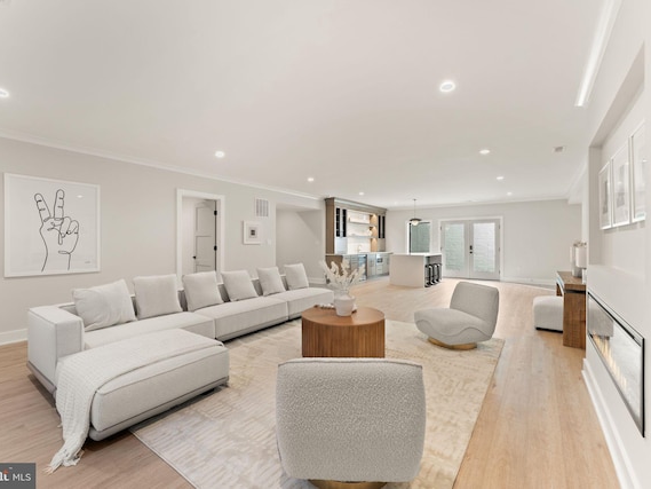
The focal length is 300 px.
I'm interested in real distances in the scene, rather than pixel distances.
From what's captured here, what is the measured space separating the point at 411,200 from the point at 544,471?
27.8 ft

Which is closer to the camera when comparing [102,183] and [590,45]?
[590,45]

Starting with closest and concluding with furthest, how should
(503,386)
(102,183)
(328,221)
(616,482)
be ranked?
(616,482), (503,386), (102,183), (328,221)

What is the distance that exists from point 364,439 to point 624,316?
1.66 m

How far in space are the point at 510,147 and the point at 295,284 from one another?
3961 millimetres

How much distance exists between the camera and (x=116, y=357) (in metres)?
2.17

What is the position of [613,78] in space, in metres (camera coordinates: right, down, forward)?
(1.78, -1.02, 1.87)

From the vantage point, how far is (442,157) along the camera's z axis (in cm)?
478

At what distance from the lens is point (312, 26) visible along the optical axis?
1.90 metres

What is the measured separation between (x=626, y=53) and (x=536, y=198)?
8.65 metres

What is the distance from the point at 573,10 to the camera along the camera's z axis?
5.80ft

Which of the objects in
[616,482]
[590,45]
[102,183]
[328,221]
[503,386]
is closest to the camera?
[616,482]

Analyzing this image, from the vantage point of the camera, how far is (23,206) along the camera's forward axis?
3.83 metres

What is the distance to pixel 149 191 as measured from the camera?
16.6ft

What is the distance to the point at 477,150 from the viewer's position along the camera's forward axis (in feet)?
14.5

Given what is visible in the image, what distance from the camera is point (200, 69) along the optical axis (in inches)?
93.2

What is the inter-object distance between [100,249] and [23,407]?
2710 mm

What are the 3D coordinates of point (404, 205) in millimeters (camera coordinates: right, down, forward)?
(2819, -1396, 10739)

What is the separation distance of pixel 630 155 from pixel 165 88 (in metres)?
3.50

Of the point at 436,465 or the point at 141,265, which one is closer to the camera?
the point at 436,465

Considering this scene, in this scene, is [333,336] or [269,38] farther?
[333,336]

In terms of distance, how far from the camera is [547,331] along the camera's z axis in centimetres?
427

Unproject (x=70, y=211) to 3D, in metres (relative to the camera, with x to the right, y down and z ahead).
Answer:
(-3.60, -0.47, 4.19)
